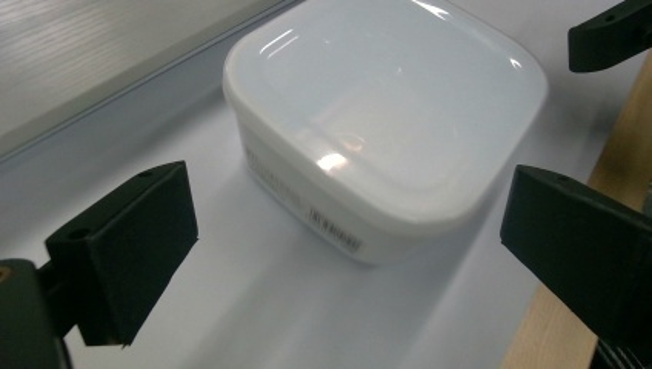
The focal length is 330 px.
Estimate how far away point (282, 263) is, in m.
0.16
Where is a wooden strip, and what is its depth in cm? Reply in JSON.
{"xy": [552, 343], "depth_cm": 15.8}
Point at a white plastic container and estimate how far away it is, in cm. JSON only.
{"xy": [386, 96], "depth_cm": 13.2}
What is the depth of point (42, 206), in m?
0.16
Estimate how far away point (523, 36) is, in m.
0.28
